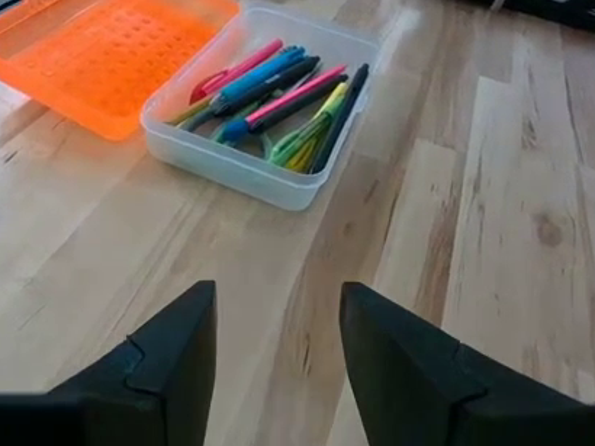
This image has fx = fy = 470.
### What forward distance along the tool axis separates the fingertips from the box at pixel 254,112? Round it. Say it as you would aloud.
Twenty-six centimetres.

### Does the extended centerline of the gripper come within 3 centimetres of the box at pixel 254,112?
Yep.

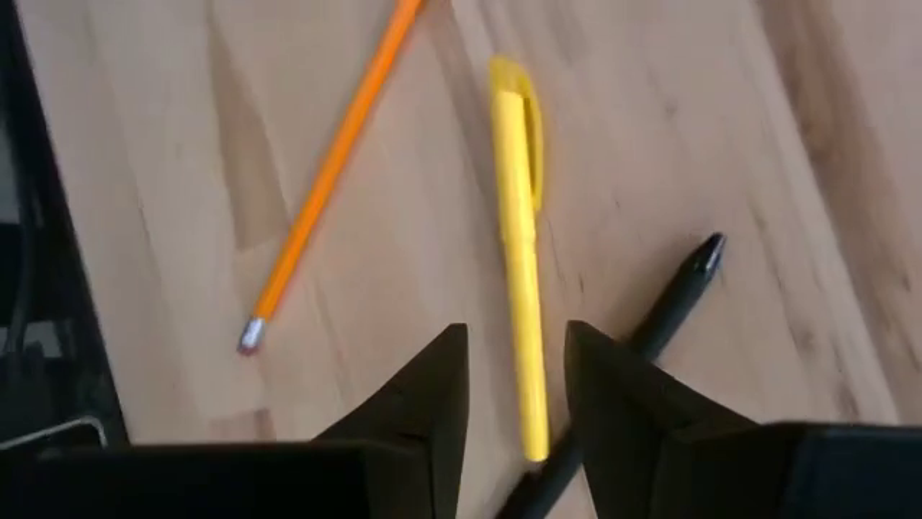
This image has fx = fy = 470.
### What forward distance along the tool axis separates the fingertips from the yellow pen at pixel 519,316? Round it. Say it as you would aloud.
Five centimetres.

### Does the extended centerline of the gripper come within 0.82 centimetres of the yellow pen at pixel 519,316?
Nope.

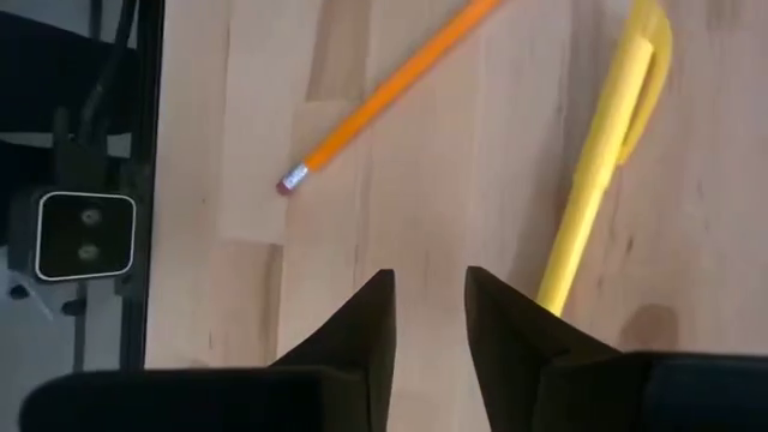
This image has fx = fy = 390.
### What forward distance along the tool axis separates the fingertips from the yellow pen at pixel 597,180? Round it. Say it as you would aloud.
Three centimetres.

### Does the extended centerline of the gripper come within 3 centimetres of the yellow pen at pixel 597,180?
Nope.

